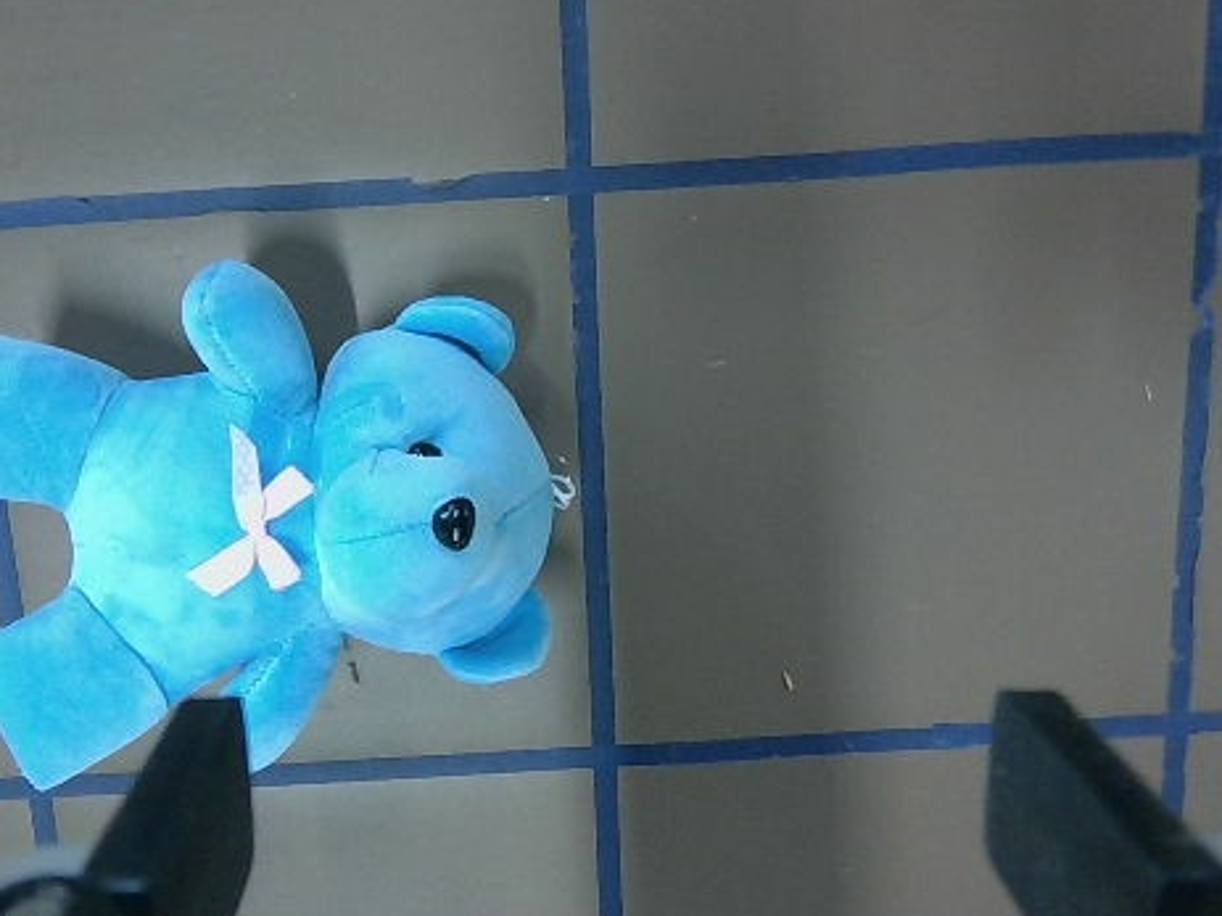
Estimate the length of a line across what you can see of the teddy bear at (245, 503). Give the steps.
Physical size ≈ 15.7 cm
Endpoints: (188, 290), (304, 721)
Apparent size = √((304 − 188)² + (721 − 290)²) = 446 px
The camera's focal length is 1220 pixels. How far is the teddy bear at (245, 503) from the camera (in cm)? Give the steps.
Depth = focal length × physical size / apparent size = 1220 × 15.7 / 446 = 42.9 cm
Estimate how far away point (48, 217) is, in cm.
46.5
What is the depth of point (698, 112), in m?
0.460
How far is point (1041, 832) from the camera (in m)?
0.128
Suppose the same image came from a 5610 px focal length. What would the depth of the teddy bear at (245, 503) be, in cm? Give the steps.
Depth = focal length × physical size / apparent size = 5610 × 15.7 / 446 = 197.5 cm
